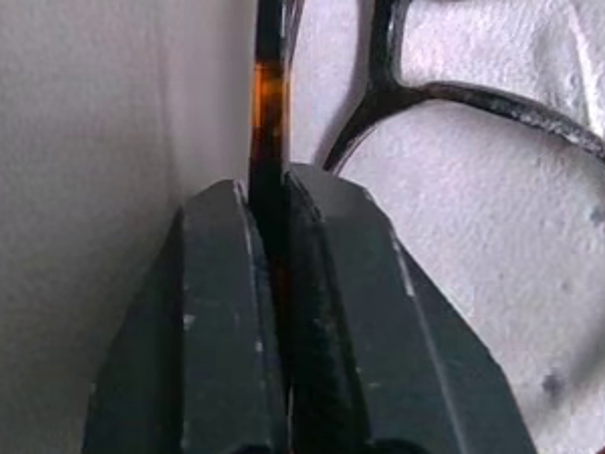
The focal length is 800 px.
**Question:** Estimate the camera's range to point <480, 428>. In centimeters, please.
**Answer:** Roughly 6.6 centimeters from the viewpoint.

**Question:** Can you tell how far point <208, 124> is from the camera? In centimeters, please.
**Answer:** It's roughly 10.0 centimeters from the lens.

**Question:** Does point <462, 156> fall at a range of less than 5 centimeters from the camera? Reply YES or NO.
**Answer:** NO

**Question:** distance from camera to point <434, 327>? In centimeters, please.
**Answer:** 7.4 centimeters or so.

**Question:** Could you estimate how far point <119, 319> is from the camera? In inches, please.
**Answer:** Somewhere near 3.7 inches.

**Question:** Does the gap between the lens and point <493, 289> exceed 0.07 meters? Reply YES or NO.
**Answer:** YES

